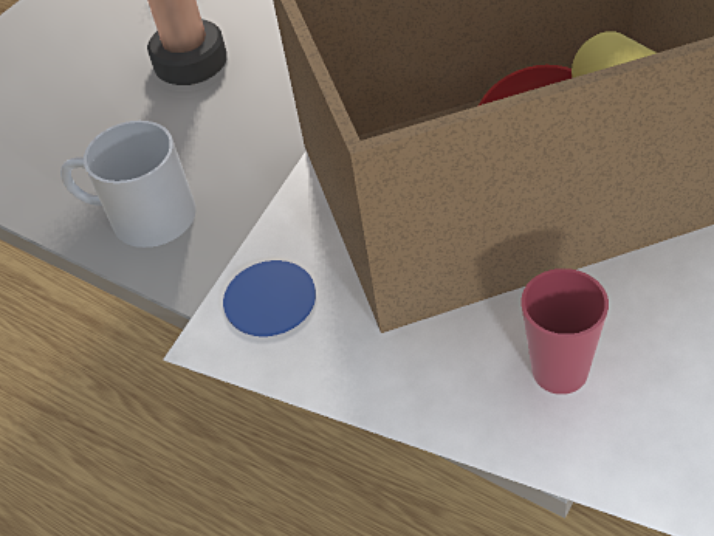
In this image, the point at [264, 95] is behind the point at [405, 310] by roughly 24.0 centimetres.
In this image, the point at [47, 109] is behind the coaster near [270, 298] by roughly 21.8 centimetres.
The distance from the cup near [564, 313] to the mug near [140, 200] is 40.3 centimetres.
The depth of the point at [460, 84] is 104.0 centimetres.
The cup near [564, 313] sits 82.1 centimetres from the camera.
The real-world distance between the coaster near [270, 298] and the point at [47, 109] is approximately 40.2 centimetres.
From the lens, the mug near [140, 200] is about 93.9 centimetres away.
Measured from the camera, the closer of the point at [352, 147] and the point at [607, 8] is the point at [352, 147].
